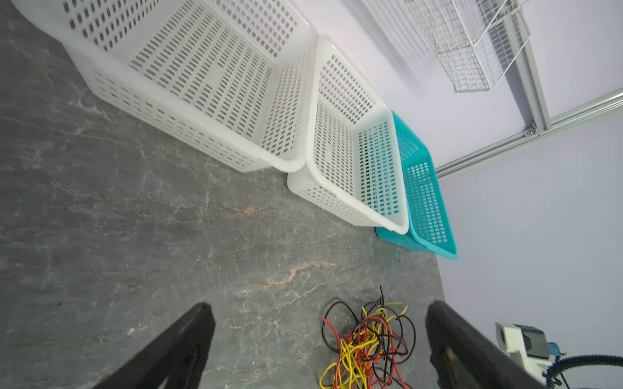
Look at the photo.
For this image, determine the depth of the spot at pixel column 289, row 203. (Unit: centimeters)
roughly 38.2 cm
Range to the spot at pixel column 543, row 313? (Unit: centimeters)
roughly 57.2 cm
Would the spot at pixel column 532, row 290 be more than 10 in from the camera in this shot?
yes
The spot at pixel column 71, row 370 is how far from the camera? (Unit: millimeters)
roughly 174 mm
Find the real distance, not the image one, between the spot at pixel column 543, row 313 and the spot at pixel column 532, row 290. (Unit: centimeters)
roughly 5.3 cm
